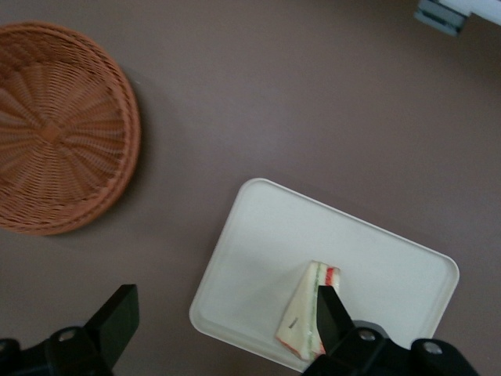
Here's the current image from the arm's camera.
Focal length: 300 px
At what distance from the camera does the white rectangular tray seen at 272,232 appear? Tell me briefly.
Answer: 19 inches.
